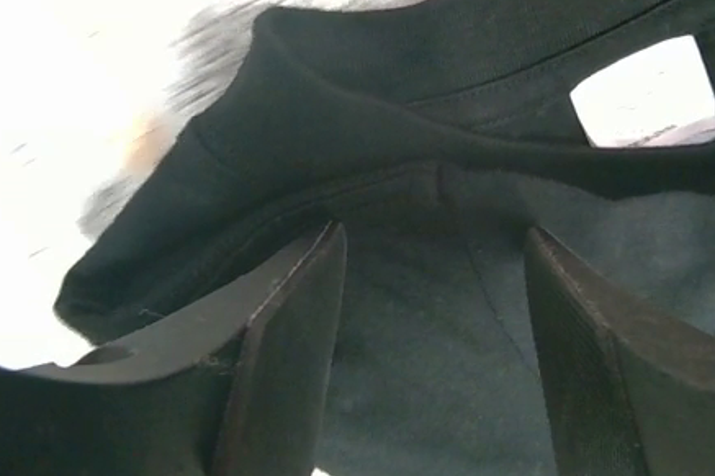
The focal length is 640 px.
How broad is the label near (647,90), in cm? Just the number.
3.2
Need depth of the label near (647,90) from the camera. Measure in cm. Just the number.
14.9
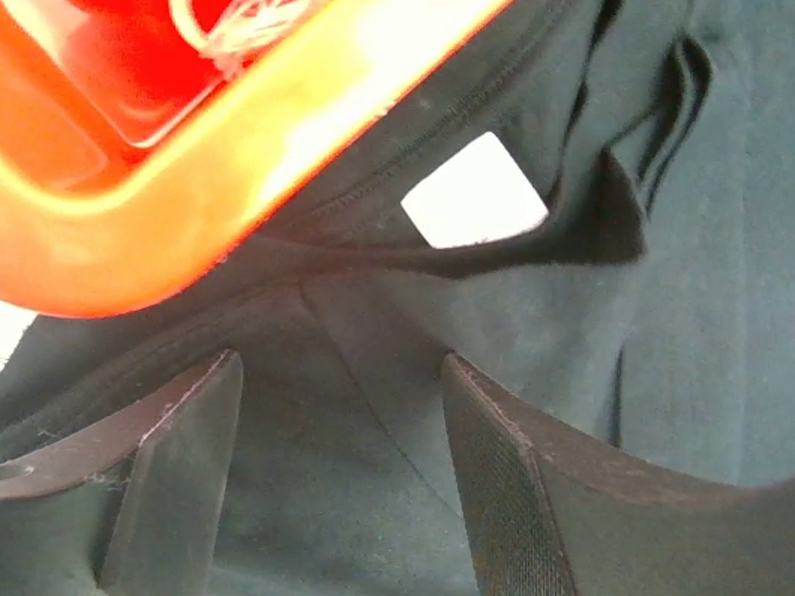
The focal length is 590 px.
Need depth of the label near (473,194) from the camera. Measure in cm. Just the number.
15.2
